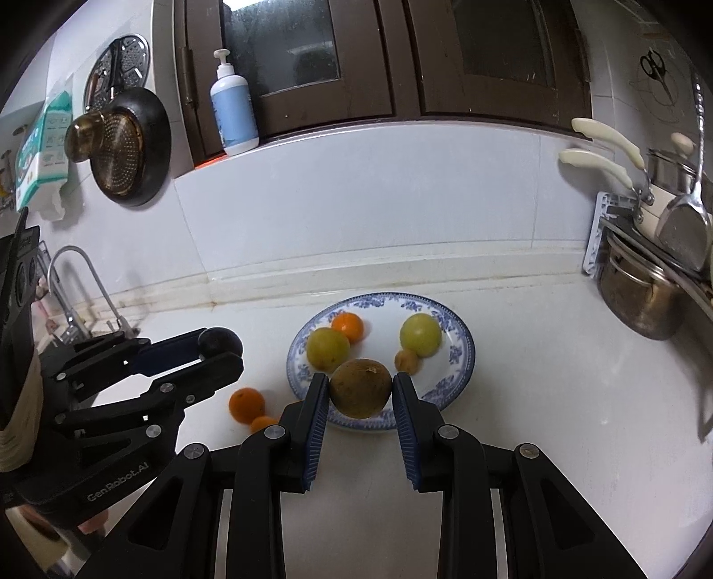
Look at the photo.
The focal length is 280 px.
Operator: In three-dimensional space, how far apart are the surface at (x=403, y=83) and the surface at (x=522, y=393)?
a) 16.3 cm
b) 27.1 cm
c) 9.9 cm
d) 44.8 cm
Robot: d
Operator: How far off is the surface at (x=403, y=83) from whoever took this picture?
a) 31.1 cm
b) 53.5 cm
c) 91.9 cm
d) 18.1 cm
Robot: a
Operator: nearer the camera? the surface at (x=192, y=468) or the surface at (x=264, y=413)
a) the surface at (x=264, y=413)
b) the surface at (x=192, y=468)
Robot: b
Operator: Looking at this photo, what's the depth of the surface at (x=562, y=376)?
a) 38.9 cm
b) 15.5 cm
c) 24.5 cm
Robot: c
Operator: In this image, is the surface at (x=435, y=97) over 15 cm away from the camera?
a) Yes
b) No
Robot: a
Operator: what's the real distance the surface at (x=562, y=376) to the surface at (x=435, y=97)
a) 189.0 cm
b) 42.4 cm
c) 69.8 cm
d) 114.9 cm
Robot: b
